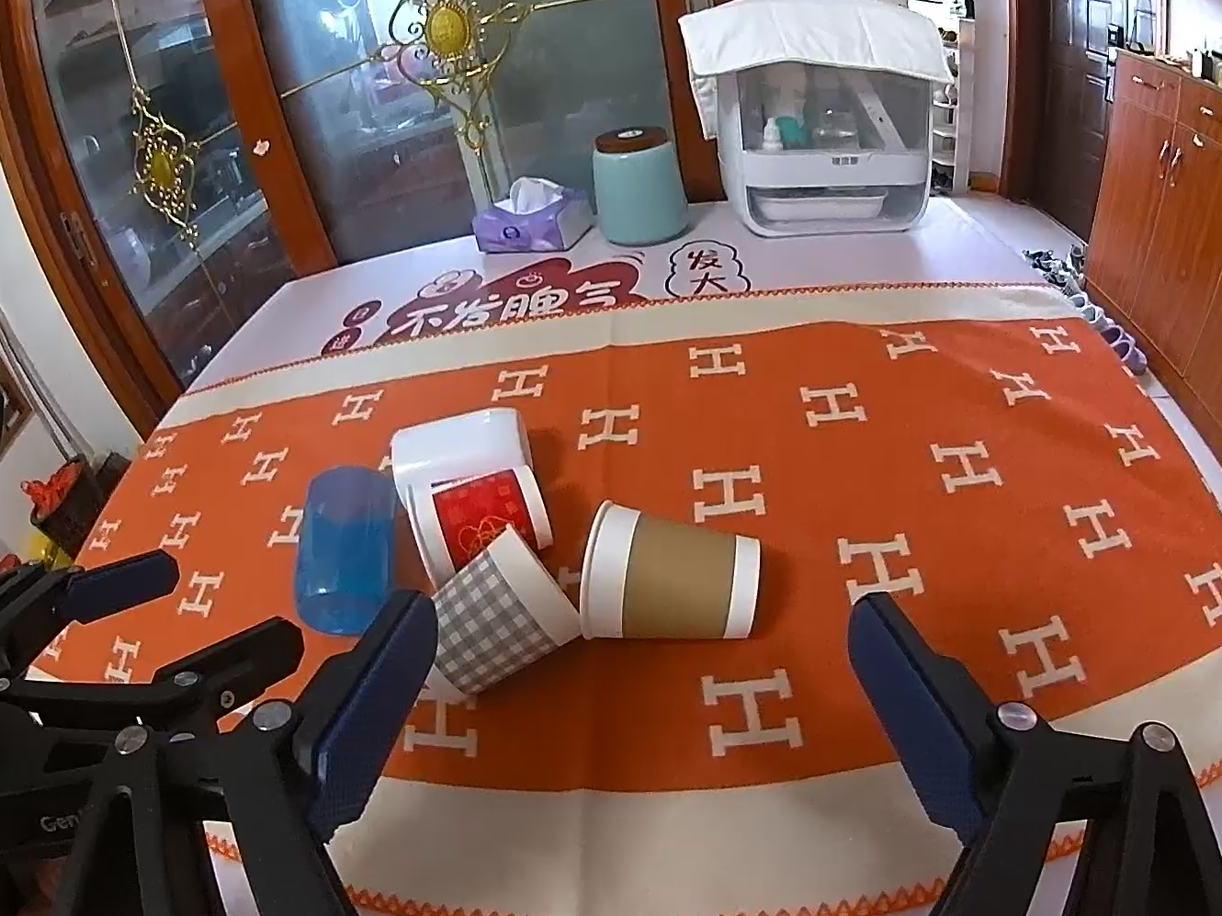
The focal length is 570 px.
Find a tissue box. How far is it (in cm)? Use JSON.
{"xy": [552, 228], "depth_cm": 68.7}
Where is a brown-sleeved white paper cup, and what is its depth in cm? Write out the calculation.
Position in the image: (654, 576)
Edges: (582, 567), (758, 583)
Size in pixels = √((758 − 582)² + (583 − 567)²) = 177 px
Real size ≈ 8.7 cm
Distance from the camera = focal length × real size ÷ size in pixels = 570 × 8.7 ÷ 177 = 28.0 cm
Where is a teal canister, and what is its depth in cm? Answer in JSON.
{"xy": [634, 162], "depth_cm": 60.5}
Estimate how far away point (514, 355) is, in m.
0.54
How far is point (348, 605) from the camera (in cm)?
30.7
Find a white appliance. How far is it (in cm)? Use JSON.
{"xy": [812, 91], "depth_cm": 53.8}
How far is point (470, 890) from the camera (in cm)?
21.1
